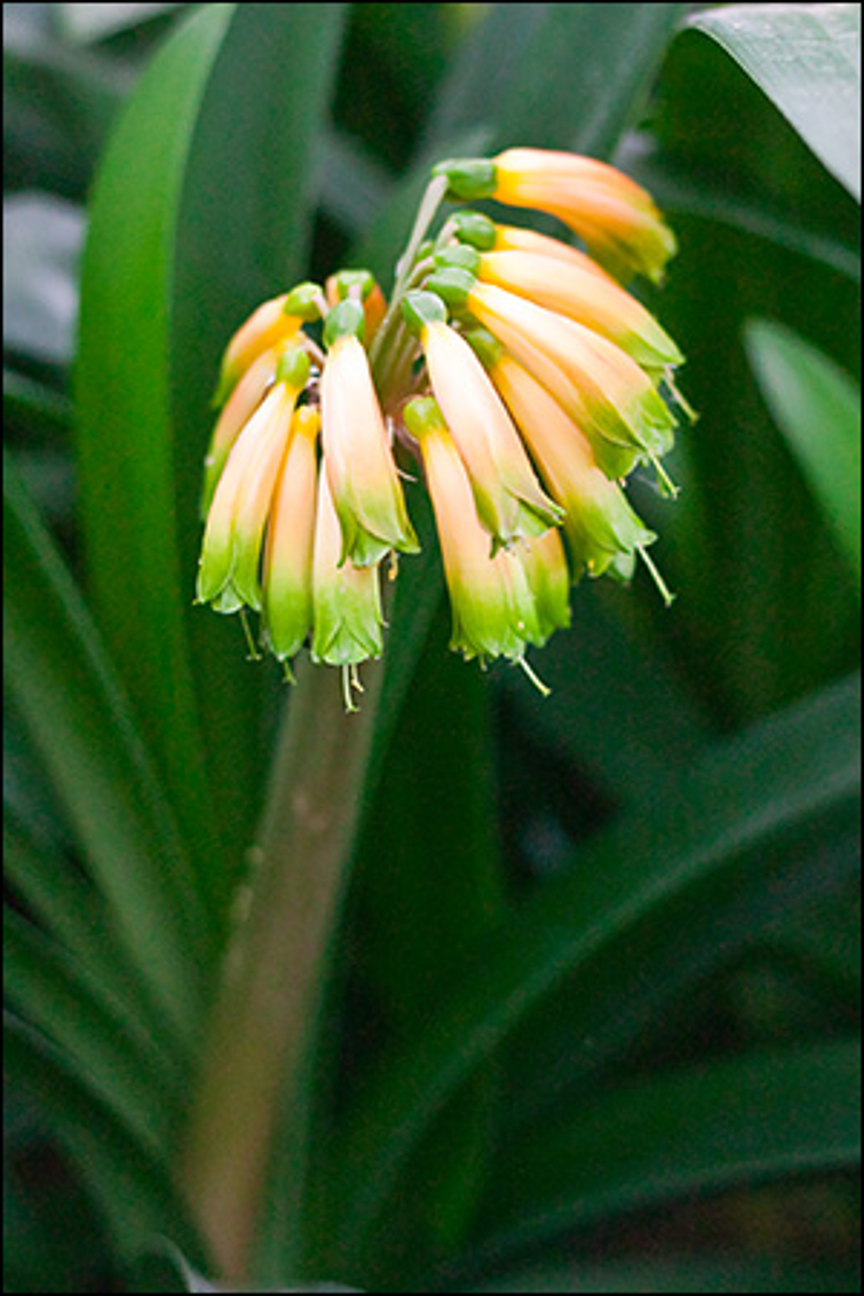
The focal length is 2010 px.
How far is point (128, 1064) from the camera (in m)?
0.34
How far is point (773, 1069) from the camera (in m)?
0.36
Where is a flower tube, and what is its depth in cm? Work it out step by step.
Pixel: (249, 496)
Endpoints: (217, 609), (292, 349)
Size in the image = sqrt((292 - 217)^2 + (609 - 349)^2) = 271 px
Real size ≈ 3.4 cm
Distance = focal length * real size / size in the image = 2010 * 3.4 / 271 = 25.2 cm
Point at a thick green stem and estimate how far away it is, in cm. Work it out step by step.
Pixel: (275, 963)
Endpoints: (223, 1274), (338, 675)
Size in the image = sqrt((338 - 223)^2 + (1274 - 675)^2) = 610 px
Real size ≈ 9.7 cm
Distance = focal length * real size / size in the image = 2010 * 9.7 / 610 = 32.0 cm
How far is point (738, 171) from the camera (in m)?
0.41
